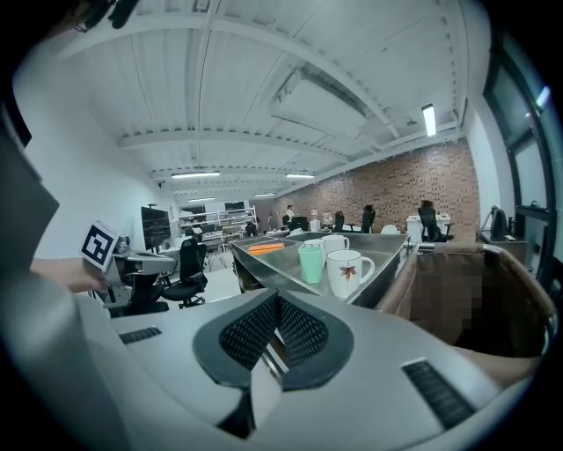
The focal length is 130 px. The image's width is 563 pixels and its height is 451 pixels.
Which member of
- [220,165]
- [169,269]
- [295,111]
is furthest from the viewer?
[220,165]

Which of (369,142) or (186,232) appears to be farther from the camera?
(186,232)

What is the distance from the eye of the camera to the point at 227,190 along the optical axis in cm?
454.3

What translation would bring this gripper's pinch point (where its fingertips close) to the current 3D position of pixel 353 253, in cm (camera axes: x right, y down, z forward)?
(18.2, 1.3, 17.4)

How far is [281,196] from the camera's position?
18.291 ft

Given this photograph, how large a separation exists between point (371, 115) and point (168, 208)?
237.60 inches

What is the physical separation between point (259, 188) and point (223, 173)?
1607 mm

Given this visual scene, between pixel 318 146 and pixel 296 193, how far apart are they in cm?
309.3

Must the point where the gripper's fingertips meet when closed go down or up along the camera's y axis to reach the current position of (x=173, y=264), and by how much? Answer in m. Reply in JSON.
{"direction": "down", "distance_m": 0.026}

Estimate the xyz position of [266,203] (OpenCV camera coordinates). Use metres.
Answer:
(-0.478, -0.839, 5.313)

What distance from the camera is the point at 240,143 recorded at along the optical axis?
2.252m

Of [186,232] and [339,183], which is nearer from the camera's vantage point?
[186,232]

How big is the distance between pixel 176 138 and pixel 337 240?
8.905 feet

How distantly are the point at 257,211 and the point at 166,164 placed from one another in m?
3.428

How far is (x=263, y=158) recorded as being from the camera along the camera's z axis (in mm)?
3561

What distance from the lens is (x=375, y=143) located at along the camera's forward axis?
2422mm

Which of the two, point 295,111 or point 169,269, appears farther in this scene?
point 295,111

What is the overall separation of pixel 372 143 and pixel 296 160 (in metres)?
2.225

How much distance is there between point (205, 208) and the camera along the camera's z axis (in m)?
4.275

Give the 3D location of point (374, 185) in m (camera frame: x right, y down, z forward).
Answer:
(2.831, -1.152, 3.316)

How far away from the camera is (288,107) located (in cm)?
135.5

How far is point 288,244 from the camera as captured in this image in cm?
61.0

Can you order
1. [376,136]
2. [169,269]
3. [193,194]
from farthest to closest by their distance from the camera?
[193,194]
[376,136]
[169,269]

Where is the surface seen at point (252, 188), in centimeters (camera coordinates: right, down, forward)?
(-96.9, -137.1, 482.8)

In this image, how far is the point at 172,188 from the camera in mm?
3693

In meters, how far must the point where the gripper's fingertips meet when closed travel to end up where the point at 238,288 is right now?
2.563

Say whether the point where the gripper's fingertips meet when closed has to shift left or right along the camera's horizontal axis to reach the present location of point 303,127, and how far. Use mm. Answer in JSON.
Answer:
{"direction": "right", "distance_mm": 505}
